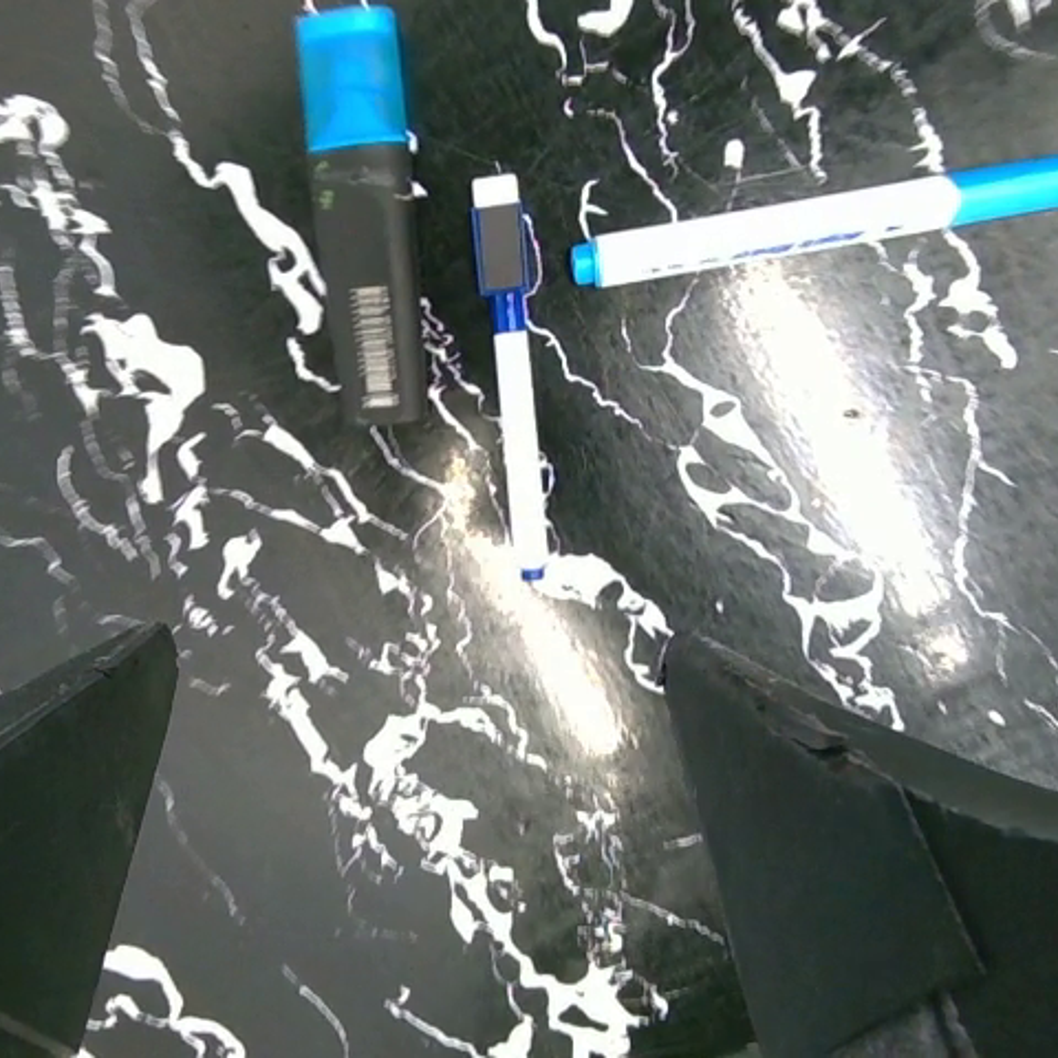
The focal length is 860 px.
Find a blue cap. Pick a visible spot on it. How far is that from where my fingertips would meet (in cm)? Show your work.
Where the fingertips would meet: at (419, 649), depth ≈ 14.9 cm
Blue cap: at (353, 80), depth ≈ 21.7 cm
Ahead = object depth - fingertip depth = 21.7 - 14.9 = 6.8 cm
Right of the fingertips ≈ -1.8 cm
Down from the fingertips ≈ -13.6 cm
Total distance = √(ahead² + right² + down²) = √(6.8² + (-1.8)² + (-13.6)²) = 15.3 cm
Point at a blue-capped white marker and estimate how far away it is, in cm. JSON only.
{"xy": [825, 214], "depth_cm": 21.7}
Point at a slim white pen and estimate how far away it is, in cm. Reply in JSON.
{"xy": [512, 375], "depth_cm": 23.7}
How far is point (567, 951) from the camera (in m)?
0.289
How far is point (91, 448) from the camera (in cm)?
27.1
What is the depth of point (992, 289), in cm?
22.1
